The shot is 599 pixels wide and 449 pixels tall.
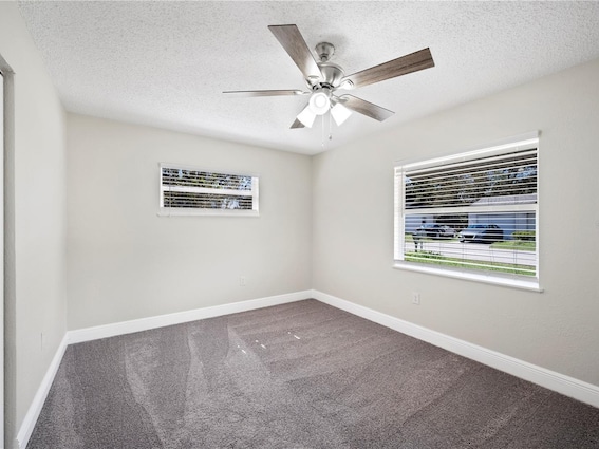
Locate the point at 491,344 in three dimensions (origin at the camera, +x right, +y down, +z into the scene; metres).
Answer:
(1.69, 1.06, 2.51)

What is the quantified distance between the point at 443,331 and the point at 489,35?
8.22 feet

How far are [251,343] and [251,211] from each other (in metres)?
1.82

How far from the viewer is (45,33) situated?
1694 millimetres

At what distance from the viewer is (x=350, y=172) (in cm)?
392

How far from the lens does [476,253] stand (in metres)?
2.71

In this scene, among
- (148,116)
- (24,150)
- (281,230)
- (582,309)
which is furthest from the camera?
(281,230)

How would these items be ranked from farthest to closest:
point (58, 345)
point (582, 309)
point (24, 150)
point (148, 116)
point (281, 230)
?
1. point (281, 230)
2. point (148, 116)
3. point (58, 345)
4. point (582, 309)
5. point (24, 150)

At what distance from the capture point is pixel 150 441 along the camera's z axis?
1614 millimetres

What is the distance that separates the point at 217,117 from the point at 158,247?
166 centimetres

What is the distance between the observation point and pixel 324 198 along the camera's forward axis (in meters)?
4.38

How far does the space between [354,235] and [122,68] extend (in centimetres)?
303

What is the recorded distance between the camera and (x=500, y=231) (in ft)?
8.37

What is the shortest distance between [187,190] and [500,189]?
335 centimetres

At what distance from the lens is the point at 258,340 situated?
299 centimetres

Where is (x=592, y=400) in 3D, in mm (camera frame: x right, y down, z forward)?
(2022, 1220, 1984)

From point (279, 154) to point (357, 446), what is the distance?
3.62m

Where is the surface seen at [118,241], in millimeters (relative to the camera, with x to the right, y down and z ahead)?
(-2003, 188, 3110)

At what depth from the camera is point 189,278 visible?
355 cm

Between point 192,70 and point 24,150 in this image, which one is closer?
point 24,150

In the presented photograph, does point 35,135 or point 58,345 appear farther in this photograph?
point 58,345

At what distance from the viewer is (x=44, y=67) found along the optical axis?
2.01 meters
